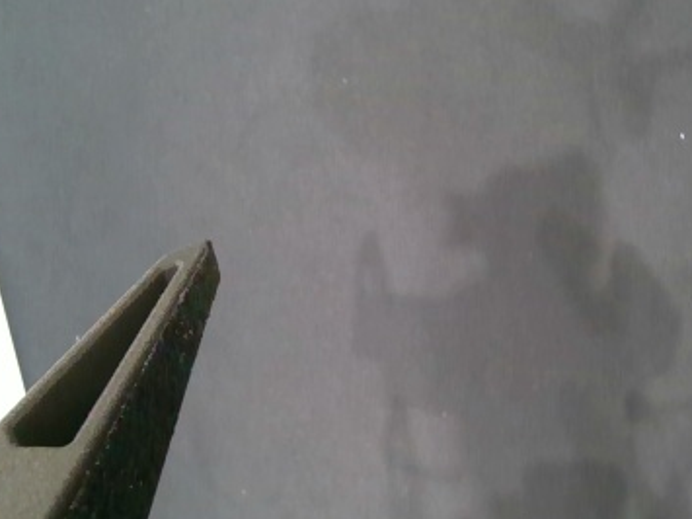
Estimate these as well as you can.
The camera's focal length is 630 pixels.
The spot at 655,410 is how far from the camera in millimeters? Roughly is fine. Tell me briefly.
Looks like 252 millimetres.

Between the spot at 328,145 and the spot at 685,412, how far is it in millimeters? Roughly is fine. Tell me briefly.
The distance is about 188 millimetres.

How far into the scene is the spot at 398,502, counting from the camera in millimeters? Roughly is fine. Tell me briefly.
Approximately 288 millimetres.

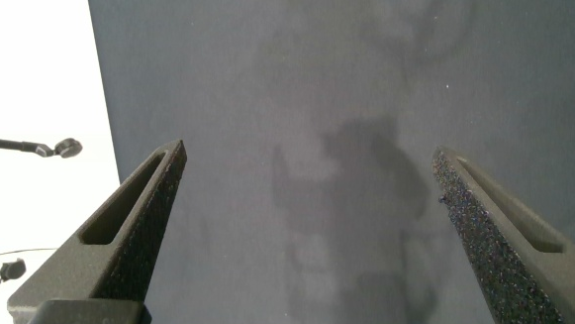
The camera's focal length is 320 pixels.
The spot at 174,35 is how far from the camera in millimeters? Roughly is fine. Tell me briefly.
Looks like 298 millimetres.

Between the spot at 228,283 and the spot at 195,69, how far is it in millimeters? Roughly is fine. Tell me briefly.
The distance is about 212 millimetres.

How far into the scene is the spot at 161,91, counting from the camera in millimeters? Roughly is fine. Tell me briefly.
Approximately 308 millimetres.

